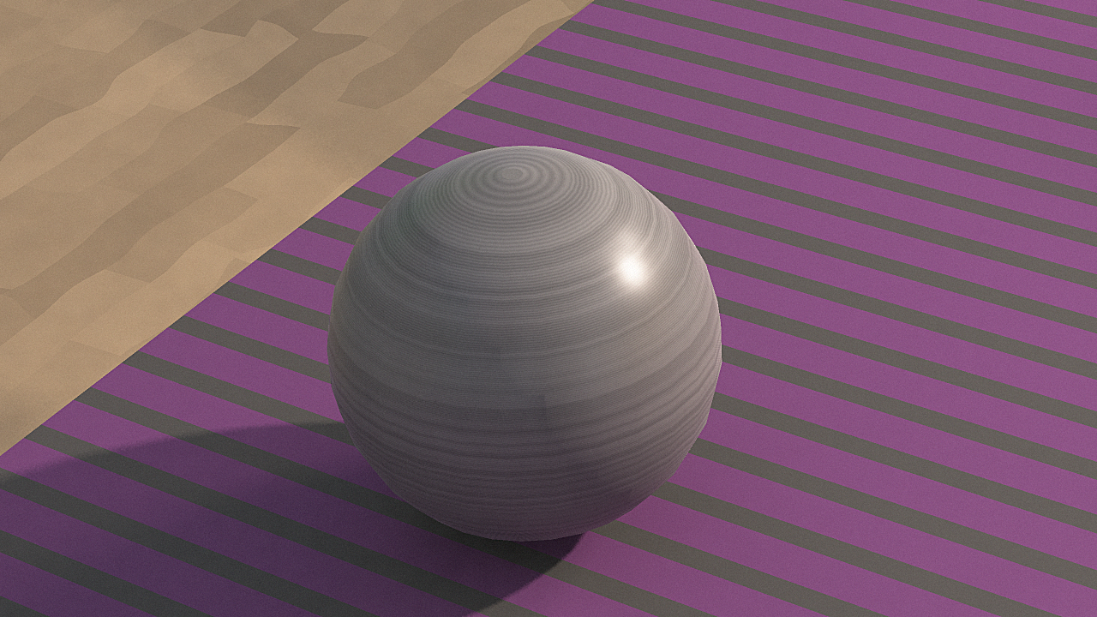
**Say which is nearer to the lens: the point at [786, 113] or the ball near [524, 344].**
The ball near [524, 344]

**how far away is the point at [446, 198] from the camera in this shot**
About 18.2 inches

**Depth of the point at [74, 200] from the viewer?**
About 76.6 inches

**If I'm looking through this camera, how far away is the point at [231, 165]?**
About 77.7 inches

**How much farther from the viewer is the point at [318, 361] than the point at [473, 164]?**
About 2.8 inches

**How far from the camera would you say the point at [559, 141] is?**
About 23.8 inches

